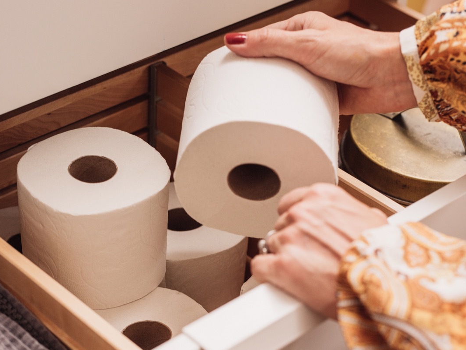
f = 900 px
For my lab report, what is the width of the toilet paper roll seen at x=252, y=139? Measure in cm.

11.3 centimeters.

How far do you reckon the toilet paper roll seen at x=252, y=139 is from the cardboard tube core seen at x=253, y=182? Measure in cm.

6.4 centimeters.

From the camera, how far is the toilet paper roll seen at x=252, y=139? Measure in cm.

58.5 centimeters.

